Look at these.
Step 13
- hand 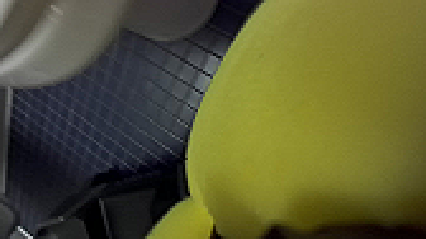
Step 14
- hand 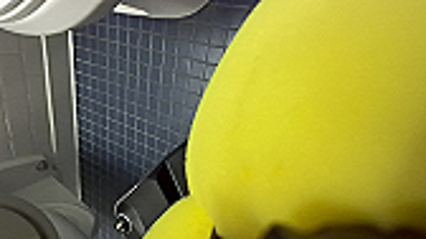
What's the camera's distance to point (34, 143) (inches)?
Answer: 36.7 inches
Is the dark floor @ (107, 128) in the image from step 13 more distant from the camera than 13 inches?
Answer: yep
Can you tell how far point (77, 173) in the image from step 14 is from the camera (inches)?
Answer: 45.8 inches
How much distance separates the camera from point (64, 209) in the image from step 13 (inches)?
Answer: 22.3 inches
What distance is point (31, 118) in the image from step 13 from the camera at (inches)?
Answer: 35.1 inches
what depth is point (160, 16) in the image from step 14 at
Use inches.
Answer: 26.7 inches
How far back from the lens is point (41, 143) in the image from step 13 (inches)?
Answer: 36.0 inches
